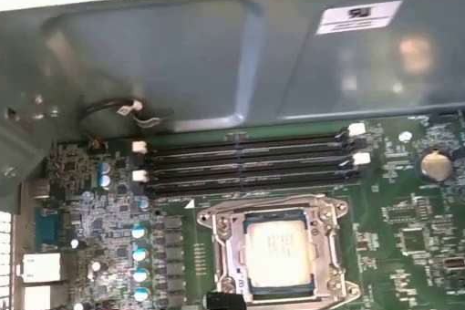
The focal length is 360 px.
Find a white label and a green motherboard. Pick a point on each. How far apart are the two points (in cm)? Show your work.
White label: at (361, 16), depth ~ 14.9 cm
Green motherboard: at (129, 197), depth ~ 25.5 cm
Offset across the image ~ 13.9 cm
Depth offset = 25.5 - 14.9 = 10.6 cm
Total distance = sqrt(offset across the image**2 + depth offset**2) = sqrt(13.9**2 + 10.6**2) = 17.5 cm
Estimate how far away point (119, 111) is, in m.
0.219
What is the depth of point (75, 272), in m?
0.247
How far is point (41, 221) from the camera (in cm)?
24.5
